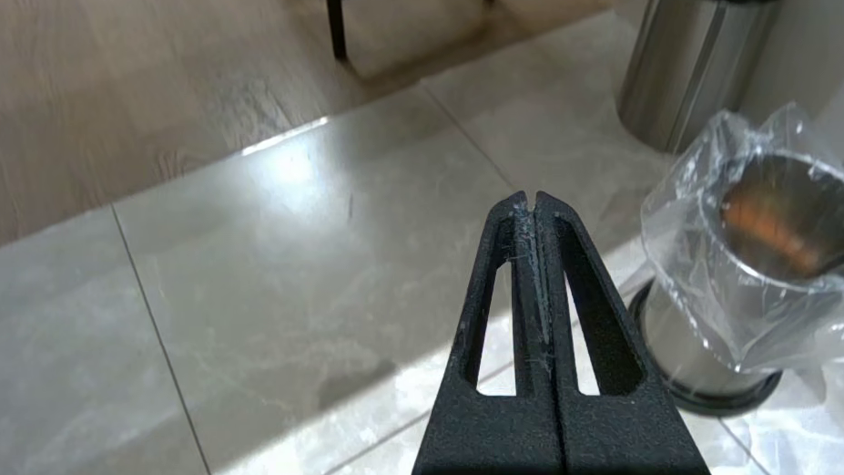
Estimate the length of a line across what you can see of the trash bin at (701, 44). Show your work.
Physical size ≈ 19.8 cm
Edge pixels: (644, 18), (752, 67)
Apparent size = sqrt((752 - 644)^2 + (67 - 18)^2) = 119 px
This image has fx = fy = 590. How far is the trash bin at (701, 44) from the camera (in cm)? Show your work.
Depth = focal length * physical size / apparent size = 590 * 19.8 / 119 = 98.2 cm
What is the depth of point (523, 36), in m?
1.369
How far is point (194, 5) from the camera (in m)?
1.426
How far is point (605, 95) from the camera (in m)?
1.245
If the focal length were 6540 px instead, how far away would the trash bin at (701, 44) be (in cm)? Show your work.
Depth = focal length * physical size / apparent size = 6540 * 19.8 / 119 = 1088.2 cm
